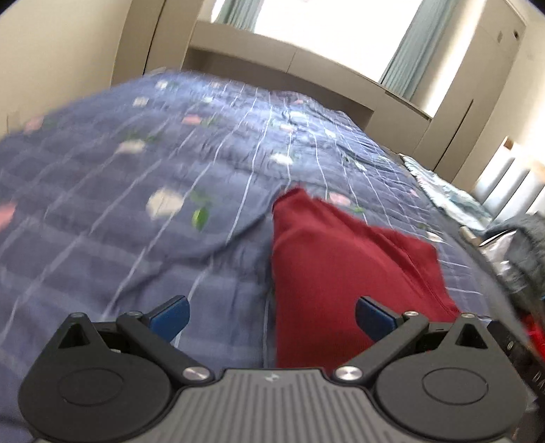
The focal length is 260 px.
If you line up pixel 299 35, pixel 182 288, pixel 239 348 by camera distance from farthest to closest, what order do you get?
1. pixel 299 35
2. pixel 182 288
3. pixel 239 348

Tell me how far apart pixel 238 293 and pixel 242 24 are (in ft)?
6.99

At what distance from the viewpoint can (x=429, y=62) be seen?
167.7 cm

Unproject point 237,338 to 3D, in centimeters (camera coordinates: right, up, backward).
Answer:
(-2.8, -9.1, -18.7)

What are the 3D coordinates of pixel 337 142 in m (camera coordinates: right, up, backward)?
(0.198, 0.243, -0.750)

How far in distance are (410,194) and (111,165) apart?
2.166 ft

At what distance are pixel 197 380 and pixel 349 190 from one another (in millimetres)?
468

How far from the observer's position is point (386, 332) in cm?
10.0

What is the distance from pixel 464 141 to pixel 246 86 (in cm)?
182.6

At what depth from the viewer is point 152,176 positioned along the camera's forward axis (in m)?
0.31

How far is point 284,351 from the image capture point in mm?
156

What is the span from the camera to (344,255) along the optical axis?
0.708ft

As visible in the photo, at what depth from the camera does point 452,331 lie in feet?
0.23

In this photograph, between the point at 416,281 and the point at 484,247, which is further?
the point at 484,247

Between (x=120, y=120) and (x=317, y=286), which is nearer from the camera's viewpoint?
(x=317, y=286)

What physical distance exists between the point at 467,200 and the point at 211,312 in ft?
4.05

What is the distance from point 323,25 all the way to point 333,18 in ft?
0.39

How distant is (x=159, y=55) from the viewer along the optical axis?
1378 mm

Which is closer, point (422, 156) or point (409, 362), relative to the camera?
point (409, 362)

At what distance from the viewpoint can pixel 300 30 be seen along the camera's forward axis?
67.77 inches

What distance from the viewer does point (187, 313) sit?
0.419ft

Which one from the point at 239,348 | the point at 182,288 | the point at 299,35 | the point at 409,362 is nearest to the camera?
the point at 409,362

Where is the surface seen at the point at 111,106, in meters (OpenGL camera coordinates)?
(-0.360, 0.264, -0.461)
